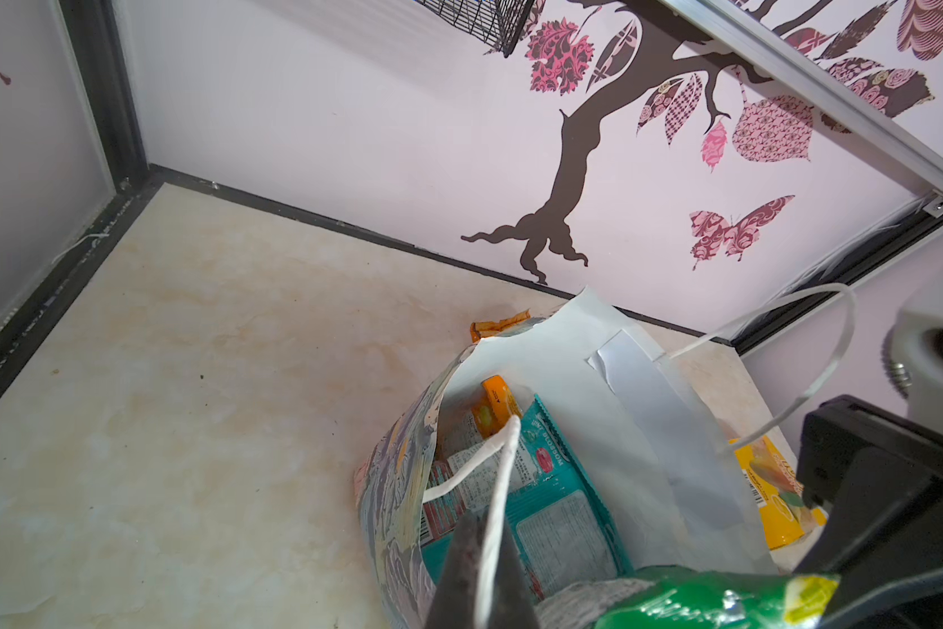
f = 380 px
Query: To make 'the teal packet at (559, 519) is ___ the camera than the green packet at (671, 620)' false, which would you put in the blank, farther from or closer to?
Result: closer to
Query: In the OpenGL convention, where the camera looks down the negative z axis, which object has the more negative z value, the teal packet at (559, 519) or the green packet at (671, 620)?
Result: the teal packet
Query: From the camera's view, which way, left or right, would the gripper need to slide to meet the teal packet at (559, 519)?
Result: right
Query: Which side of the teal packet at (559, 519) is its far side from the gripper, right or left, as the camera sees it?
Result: right
